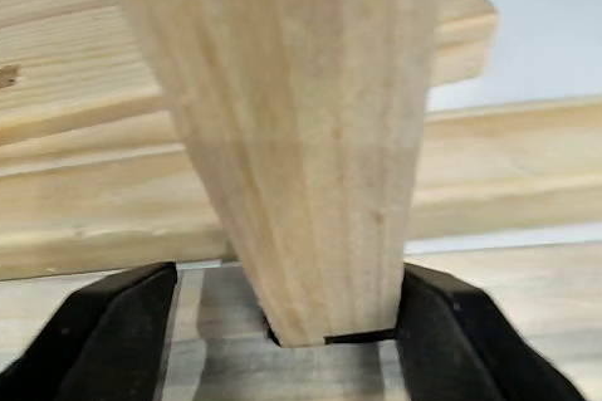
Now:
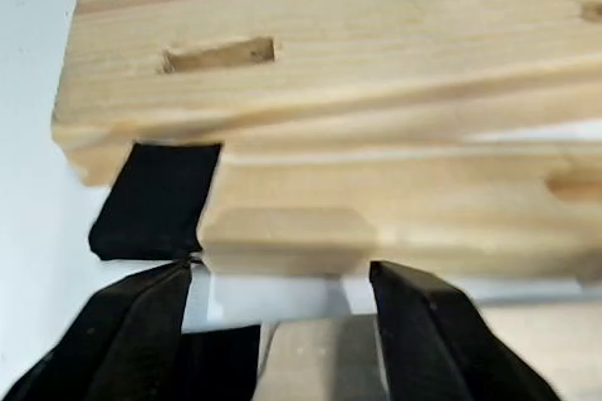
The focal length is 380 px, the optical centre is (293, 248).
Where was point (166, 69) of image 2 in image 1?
out of view
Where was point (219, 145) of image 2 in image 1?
out of view
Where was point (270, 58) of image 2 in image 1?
[19, 83]
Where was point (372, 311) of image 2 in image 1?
hidden
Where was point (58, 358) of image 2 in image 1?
on the gripper
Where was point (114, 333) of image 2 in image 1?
on the gripper
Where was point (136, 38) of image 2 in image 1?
out of view
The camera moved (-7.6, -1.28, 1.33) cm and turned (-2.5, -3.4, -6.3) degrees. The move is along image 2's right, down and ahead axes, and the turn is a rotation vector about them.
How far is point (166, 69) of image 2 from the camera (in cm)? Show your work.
Match in image 1: out of view, so can't triangulate
Depth by eye ~ 12.5 cm
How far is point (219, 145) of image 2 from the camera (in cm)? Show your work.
Match in image 1: out of view, so can't triangulate
Depth by eye ~ 11.4 cm
